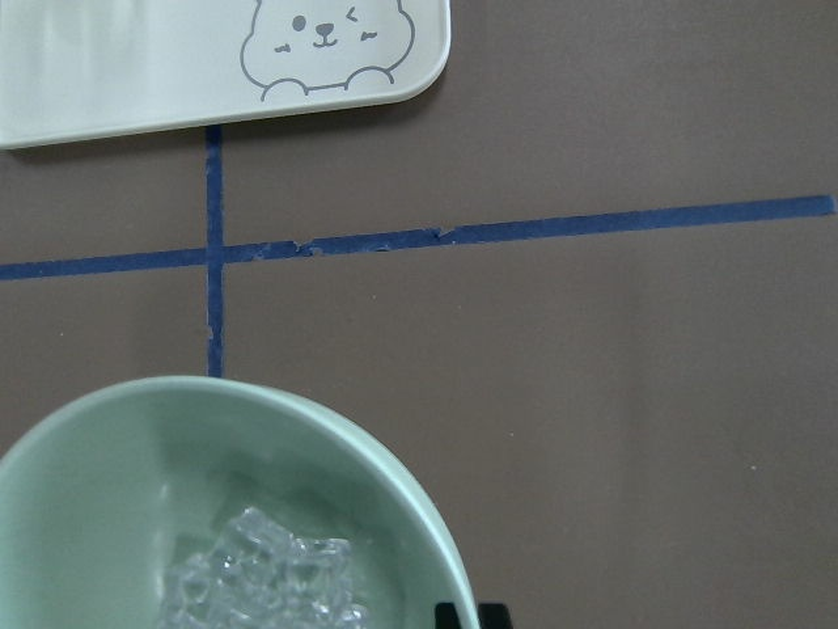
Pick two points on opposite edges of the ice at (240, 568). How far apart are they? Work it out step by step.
True size ≈ 5.6 cm
Opposite edges: (172, 568), (347, 568)
Size in pixels = 347 − 172 = 175 px
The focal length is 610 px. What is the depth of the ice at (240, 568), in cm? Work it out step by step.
Distance from the camera = focal length × true size / size in pixels = 610 × 5.6 / 175 = 19.5 cm
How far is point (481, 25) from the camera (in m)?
0.34
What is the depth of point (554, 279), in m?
0.32
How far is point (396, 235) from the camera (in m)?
0.33
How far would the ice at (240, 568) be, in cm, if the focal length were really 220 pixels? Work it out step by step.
Distance from the camera = focal length × true size / size in pixels = 220 × 5.6 / 175 = 7.0 cm
